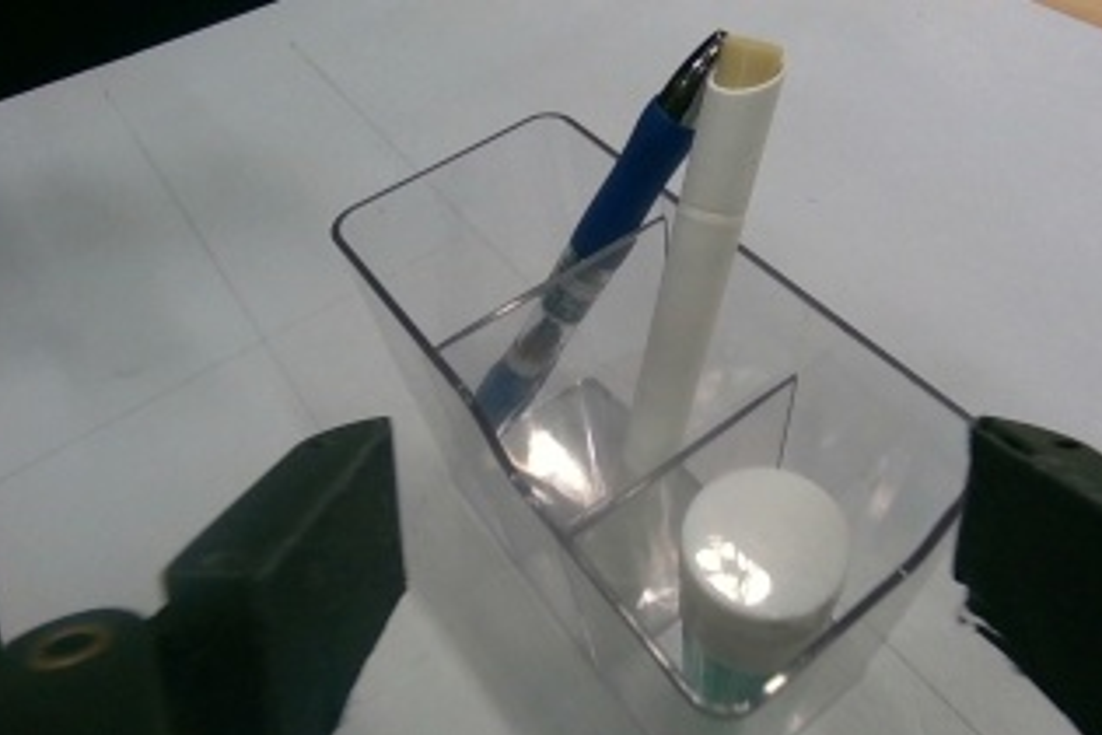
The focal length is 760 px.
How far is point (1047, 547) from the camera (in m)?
0.079
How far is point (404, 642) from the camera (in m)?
0.213
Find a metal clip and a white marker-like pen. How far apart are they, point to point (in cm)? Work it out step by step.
Metal clip: pixel (690, 78), depth ≈ 13.7 cm
White marker-like pen: pixel (708, 246), depth ≈ 14.8 cm
Offset in the image plane ≈ 2.8 cm
Depth offset = 14.8 - 13.7 = 1.1 cm
Total distance = √(offset in the image plane² + depth offset²) = √(2.8² + 1.1²) = 3.0 cm
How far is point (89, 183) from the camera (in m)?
0.347
